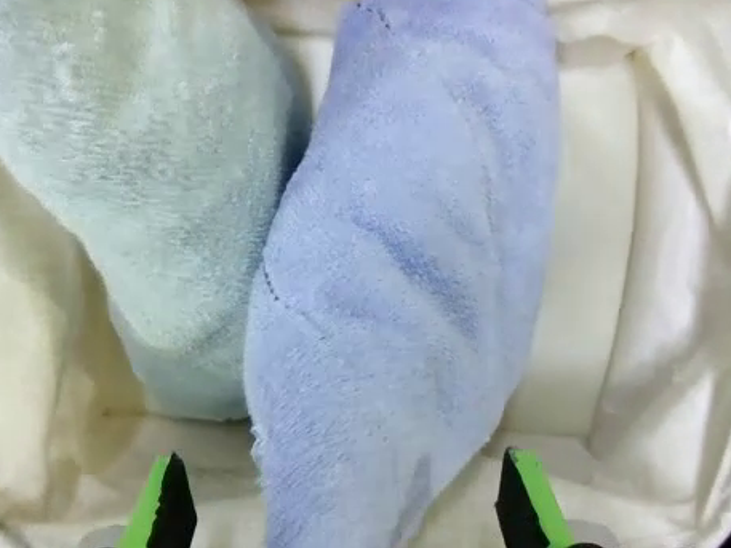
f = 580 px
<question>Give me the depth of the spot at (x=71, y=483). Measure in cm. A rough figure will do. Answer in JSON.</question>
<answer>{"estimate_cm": 20}</answer>
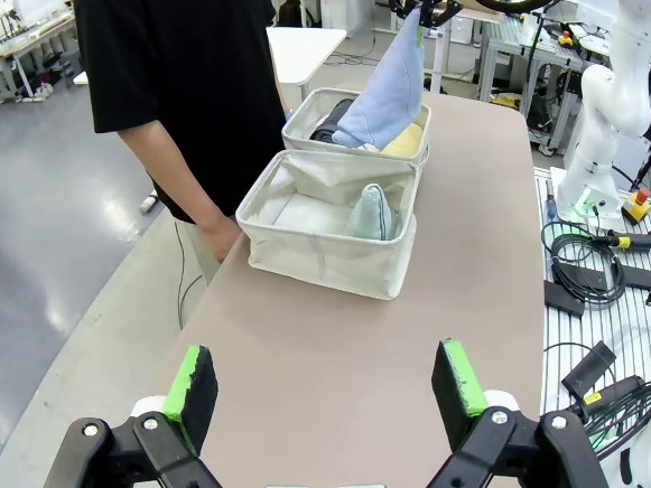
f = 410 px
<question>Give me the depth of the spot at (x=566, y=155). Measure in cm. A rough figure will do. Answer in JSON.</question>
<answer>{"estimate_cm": 233}</answer>
